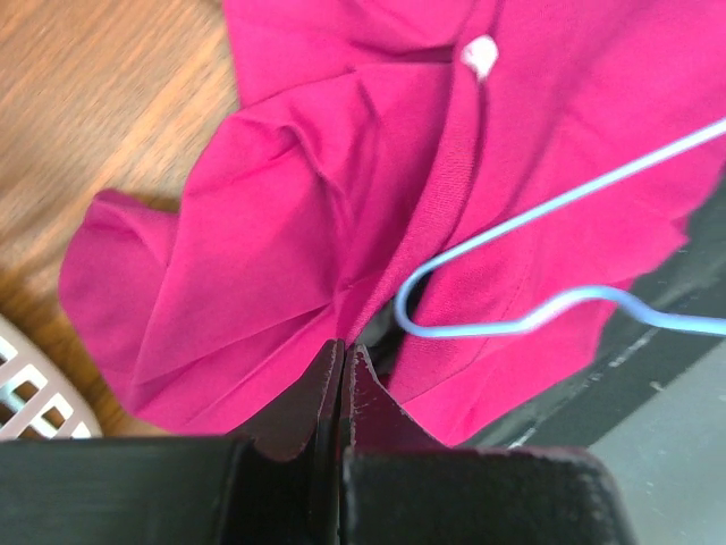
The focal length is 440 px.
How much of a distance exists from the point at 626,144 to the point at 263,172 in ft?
0.650

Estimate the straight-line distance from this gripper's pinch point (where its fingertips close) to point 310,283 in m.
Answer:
0.102

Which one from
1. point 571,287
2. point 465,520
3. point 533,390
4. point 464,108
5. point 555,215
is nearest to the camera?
point 465,520

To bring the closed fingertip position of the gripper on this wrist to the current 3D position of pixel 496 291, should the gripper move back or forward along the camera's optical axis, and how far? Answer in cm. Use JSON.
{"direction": "forward", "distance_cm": 7.8}

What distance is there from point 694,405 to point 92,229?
17.43 inches

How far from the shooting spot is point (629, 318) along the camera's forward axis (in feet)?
1.037

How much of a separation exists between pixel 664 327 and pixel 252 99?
319 millimetres

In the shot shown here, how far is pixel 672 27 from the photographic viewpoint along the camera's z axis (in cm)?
22.4

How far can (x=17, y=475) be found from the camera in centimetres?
3.1

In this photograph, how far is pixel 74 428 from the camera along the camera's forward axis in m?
0.249

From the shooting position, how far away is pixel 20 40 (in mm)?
220

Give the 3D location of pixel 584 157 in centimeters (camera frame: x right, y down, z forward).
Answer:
(11.6, -6.5, 23.8)

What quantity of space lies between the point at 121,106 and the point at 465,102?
181 millimetres

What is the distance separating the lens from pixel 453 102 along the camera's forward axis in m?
0.214

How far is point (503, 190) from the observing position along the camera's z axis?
8.73 inches

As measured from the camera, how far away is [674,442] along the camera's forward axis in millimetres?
354

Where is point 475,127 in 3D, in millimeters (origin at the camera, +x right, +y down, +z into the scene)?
(52, -73, 216)

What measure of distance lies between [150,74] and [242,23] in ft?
0.202

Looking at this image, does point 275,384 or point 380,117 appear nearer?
point 380,117

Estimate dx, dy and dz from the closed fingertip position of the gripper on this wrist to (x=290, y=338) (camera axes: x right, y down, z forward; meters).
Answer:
(-0.037, 0.011, 0.105)

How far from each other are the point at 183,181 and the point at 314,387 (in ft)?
0.638

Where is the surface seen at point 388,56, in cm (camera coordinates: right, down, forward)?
(0.9, -11.5, 22.9)

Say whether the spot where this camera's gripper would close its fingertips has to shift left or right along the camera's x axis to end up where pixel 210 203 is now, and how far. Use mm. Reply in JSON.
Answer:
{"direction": "left", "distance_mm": 72}

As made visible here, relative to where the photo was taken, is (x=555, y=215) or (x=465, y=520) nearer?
(x=465, y=520)

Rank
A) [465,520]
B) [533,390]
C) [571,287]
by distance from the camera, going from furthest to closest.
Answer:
[533,390] → [571,287] → [465,520]

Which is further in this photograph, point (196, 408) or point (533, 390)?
point (533, 390)

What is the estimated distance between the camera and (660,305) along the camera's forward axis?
0.317 meters
